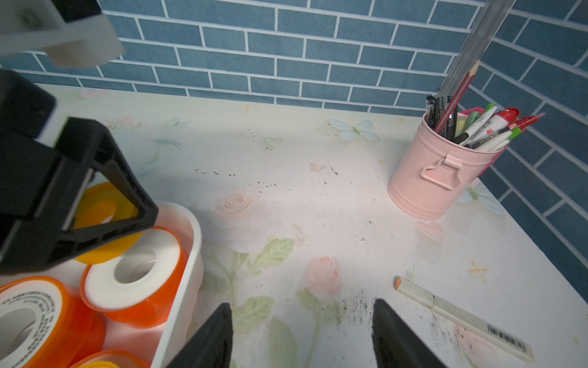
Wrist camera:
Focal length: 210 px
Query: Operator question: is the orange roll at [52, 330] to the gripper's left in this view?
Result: yes
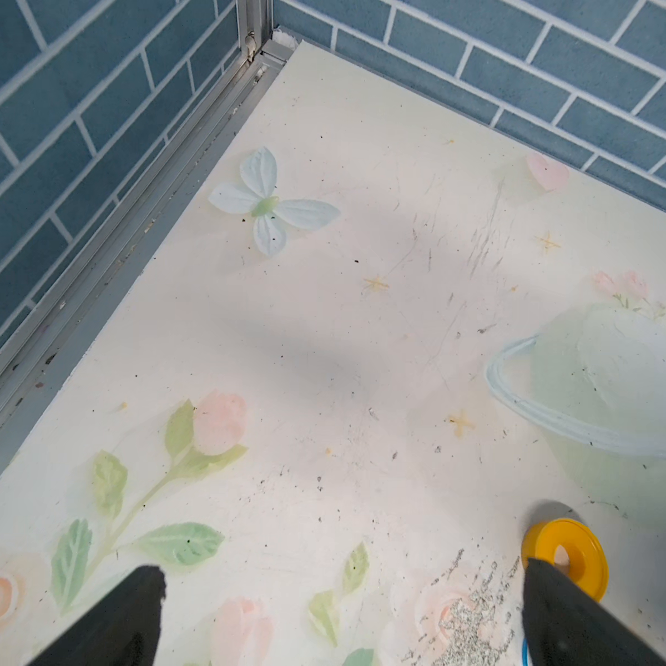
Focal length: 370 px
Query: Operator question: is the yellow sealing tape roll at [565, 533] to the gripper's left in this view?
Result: no
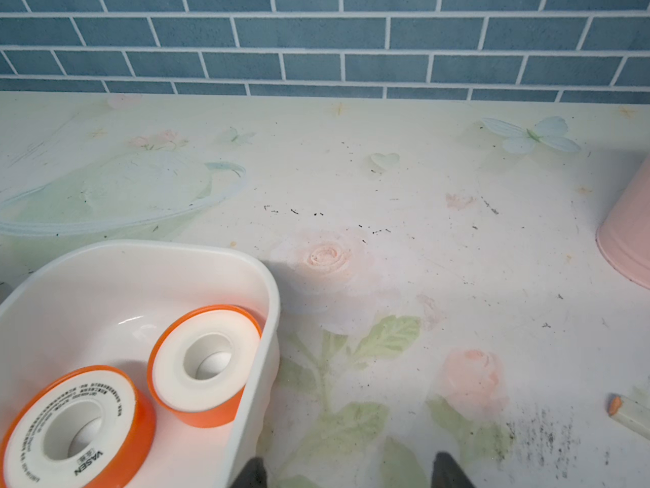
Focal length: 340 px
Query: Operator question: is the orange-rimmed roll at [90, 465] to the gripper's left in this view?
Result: yes
